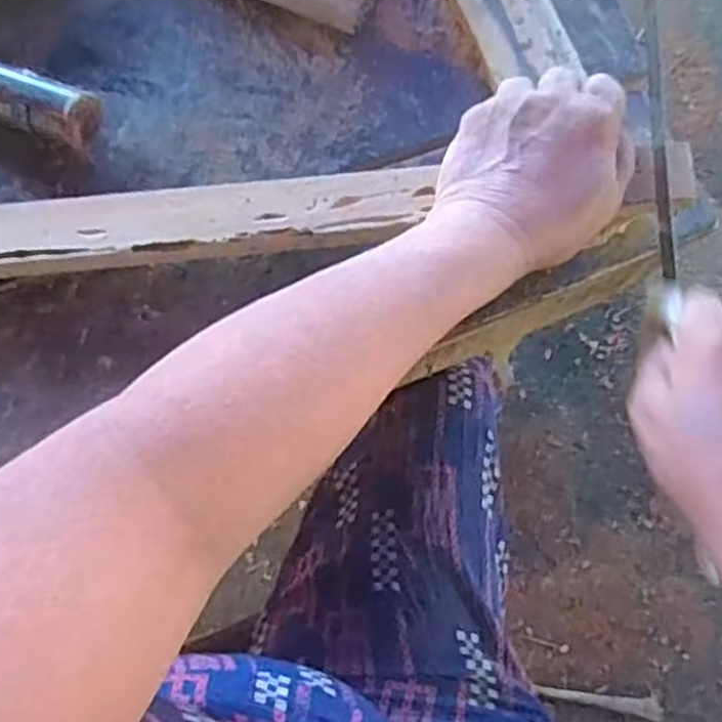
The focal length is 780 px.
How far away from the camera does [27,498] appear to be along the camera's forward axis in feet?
0.668

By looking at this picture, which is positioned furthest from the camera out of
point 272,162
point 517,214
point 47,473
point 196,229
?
point 272,162

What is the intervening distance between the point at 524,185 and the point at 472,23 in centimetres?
13.9

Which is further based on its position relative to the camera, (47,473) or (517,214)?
(517,214)

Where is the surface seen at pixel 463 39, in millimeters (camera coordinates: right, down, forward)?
(61, -191, 454)

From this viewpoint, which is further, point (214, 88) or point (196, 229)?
point (214, 88)

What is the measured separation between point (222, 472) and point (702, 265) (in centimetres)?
111.1

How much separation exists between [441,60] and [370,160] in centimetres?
7.5

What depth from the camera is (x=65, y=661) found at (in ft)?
0.585

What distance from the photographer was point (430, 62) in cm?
45.3

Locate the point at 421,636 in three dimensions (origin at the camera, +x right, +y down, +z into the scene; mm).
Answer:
(36, 161, 456)

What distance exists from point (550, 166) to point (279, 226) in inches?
5.46

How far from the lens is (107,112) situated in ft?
1.459

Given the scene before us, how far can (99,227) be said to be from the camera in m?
0.401

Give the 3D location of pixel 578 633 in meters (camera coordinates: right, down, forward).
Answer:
(0.296, 0.368, 1.045)

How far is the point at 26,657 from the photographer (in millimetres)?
172

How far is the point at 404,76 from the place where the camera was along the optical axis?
1.481 feet

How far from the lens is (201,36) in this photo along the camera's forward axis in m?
0.457

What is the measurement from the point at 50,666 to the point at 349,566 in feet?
1.050

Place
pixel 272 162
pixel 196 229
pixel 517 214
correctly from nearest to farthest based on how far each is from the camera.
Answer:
pixel 517 214
pixel 196 229
pixel 272 162

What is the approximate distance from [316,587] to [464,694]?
10.9 centimetres

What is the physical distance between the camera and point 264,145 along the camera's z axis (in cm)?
44.3

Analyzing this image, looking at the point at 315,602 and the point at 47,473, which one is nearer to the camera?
the point at 47,473
